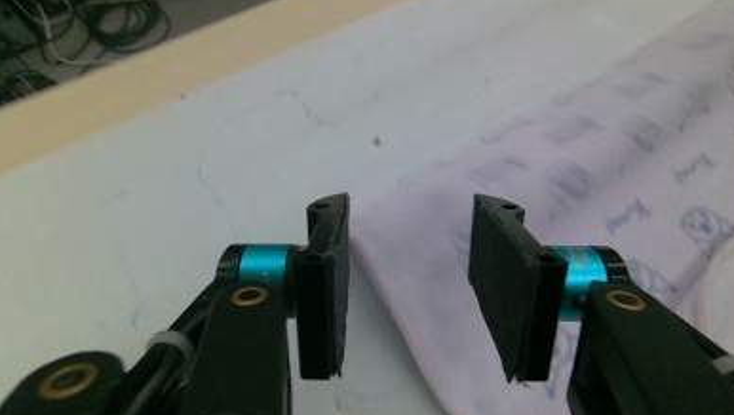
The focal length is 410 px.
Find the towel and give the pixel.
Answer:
(596, 153)

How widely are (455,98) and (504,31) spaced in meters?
0.07

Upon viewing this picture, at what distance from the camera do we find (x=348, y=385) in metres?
0.18

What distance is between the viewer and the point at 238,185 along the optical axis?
0.22 meters

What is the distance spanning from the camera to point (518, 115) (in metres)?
0.25

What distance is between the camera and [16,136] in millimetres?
256

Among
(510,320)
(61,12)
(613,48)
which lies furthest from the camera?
(61,12)

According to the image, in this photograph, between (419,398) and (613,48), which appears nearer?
(419,398)

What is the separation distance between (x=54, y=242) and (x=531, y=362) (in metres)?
0.23

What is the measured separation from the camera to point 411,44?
0.900 feet

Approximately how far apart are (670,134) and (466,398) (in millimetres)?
188

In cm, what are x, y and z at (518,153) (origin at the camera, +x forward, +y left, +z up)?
(22.6, -8.3, 3.0)

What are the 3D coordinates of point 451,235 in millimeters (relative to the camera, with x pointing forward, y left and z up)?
(201, -41, -13)

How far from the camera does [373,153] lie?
23.2cm

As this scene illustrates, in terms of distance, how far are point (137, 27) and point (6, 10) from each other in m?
0.30

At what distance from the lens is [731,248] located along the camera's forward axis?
19.1cm

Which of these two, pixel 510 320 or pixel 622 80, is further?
pixel 622 80

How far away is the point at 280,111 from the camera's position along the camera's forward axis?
24.6 cm
